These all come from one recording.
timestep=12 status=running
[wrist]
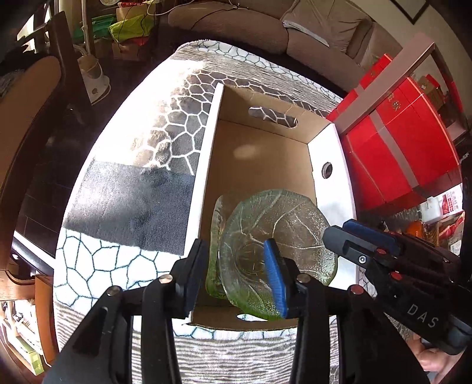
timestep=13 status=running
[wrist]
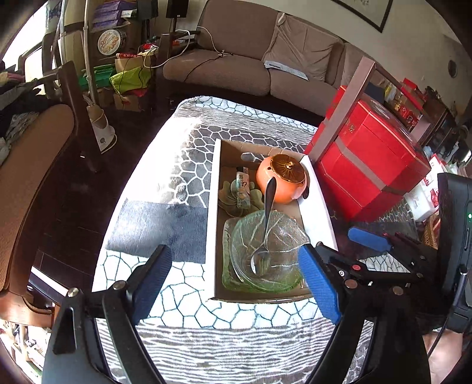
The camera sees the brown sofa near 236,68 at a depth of 827 mm.
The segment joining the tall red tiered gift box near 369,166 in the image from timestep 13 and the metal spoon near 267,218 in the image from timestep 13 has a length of 220 mm.
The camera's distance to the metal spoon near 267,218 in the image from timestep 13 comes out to 203 mm.
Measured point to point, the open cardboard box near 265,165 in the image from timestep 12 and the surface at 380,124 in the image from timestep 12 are 186 mm apart.
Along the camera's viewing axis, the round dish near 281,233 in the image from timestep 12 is 129 mm out.
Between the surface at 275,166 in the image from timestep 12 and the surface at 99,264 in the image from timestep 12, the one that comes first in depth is the surface at 99,264 in the image from timestep 12.
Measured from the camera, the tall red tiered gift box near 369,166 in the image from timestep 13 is 254 mm away.
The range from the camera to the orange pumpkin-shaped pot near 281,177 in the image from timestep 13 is 281 mm.
